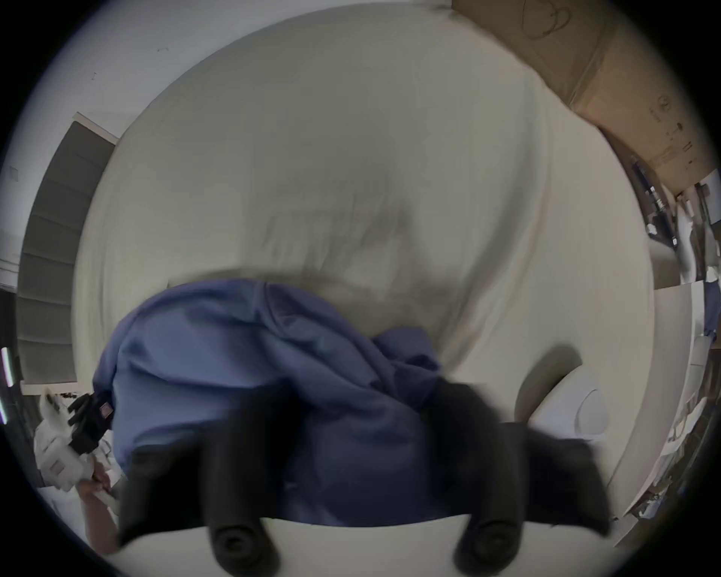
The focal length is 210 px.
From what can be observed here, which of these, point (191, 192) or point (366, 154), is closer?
point (366, 154)

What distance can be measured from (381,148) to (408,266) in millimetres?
73

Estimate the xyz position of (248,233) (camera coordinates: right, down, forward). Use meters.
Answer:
(-0.067, -0.033, 0.114)

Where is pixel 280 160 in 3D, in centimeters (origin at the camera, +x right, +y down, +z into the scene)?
(-5.2, -8.4, 11.7)

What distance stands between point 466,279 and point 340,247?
6.4 centimetres

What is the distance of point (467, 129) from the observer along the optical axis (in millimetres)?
103

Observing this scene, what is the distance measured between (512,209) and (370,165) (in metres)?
0.084

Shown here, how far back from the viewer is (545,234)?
91 millimetres

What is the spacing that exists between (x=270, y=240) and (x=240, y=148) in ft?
0.304

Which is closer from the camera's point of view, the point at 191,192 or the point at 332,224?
the point at 332,224

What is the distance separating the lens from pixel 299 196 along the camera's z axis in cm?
11.2

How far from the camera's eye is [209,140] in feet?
0.443

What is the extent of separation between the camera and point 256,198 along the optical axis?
0.381 ft

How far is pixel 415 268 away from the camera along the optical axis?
0.326 ft

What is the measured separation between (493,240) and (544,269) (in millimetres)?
37

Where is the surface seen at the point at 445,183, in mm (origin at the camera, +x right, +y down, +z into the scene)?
(46, -57, 101)

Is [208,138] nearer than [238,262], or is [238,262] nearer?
[238,262]

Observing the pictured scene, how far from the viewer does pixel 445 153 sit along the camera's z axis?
0.338 feet

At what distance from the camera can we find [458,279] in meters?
0.096

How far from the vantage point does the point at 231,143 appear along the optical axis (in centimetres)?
12.8

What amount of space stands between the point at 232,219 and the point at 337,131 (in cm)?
8.8
